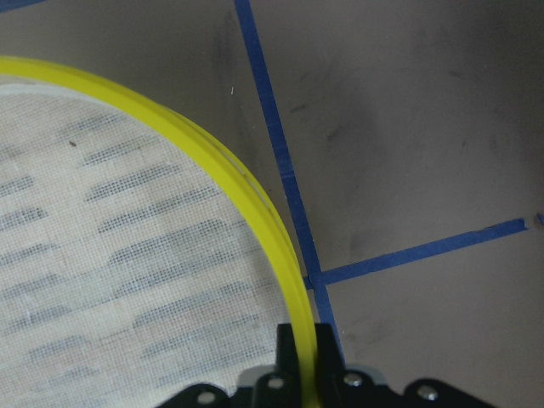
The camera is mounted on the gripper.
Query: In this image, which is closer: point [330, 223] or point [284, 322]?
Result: point [284, 322]
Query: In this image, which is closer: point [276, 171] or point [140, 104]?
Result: point [140, 104]
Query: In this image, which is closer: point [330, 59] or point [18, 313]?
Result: point [18, 313]
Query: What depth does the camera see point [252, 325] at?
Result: 0.169m
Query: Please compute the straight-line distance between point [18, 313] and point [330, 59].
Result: 0.230m
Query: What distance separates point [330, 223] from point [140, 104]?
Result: 0.180m
